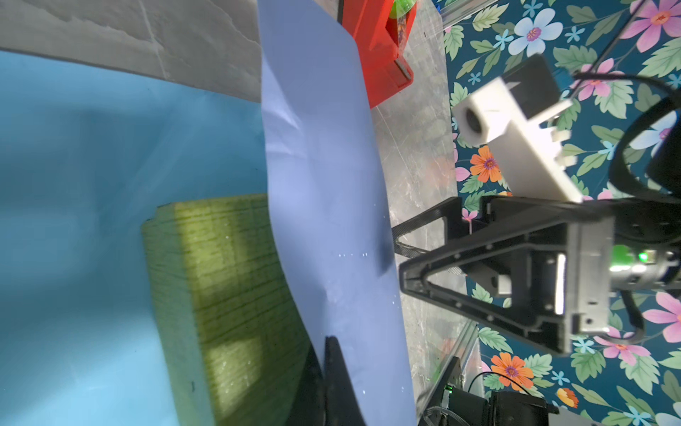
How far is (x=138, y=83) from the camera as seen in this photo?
0.128 metres

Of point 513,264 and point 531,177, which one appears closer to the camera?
point 513,264

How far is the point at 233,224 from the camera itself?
0.085m

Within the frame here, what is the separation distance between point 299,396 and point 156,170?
130 mm

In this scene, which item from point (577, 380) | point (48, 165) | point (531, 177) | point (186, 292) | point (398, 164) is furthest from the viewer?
point (577, 380)

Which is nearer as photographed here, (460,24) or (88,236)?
(88,236)

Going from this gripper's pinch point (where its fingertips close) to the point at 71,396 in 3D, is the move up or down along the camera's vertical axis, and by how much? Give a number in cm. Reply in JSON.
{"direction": "down", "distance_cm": 2.3}

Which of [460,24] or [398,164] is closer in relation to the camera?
[398,164]

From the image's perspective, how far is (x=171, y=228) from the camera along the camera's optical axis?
3.05 inches

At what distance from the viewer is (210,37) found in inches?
6.28

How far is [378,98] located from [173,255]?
254 mm

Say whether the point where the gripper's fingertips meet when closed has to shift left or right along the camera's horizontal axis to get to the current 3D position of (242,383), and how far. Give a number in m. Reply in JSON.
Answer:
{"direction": "left", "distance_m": 0.029}

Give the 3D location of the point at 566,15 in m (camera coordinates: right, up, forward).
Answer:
(0.500, 0.389, 0.493)

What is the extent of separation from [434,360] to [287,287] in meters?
0.441

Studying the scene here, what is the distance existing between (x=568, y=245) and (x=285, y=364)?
136 mm

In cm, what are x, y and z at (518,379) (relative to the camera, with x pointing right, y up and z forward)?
(49.9, -39.8, 61.5)

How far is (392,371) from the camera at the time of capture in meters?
0.150

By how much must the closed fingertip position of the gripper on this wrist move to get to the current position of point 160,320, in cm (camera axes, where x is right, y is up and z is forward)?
(-8.4, 0.1, 2.7)

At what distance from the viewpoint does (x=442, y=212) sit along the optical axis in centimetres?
21.5

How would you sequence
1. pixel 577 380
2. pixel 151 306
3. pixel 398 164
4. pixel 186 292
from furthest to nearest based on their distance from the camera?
pixel 577 380 → pixel 398 164 → pixel 151 306 → pixel 186 292

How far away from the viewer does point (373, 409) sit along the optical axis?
0.131m

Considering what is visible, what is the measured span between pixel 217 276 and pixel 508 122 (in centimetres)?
18.0

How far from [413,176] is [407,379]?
0.993ft

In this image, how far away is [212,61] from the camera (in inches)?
6.26

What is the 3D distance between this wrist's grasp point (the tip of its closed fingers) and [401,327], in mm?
88

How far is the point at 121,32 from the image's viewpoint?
12.4 centimetres

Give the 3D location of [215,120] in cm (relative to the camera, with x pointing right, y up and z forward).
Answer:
(-7.4, 5.9, 15.8)
